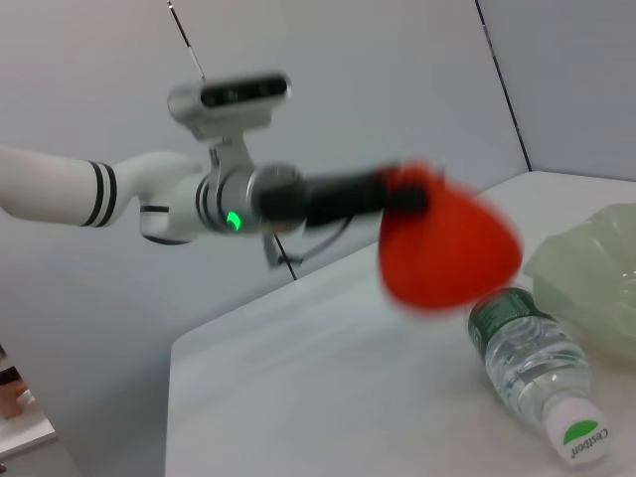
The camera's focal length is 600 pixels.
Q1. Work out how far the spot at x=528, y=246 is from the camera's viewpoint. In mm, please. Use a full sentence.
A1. In this image, the depth of the spot at x=528, y=246 is roughly 659 millimetres.

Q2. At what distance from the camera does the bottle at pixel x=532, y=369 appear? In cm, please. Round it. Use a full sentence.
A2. The bottle at pixel x=532, y=369 has a depth from the camera of 36 centimetres.

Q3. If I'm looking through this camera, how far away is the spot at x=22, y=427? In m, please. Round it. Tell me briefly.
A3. The spot at x=22, y=427 sits 1.16 metres from the camera.

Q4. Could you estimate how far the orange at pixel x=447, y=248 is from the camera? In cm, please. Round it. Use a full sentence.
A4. The orange at pixel x=447, y=248 appears at a camera distance of 37 centimetres.

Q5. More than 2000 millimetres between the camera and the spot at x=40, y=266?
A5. No.

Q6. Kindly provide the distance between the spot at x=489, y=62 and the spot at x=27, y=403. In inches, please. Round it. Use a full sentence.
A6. A straight line from the spot at x=489, y=62 to the spot at x=27, y=403 would be 44 inches long.

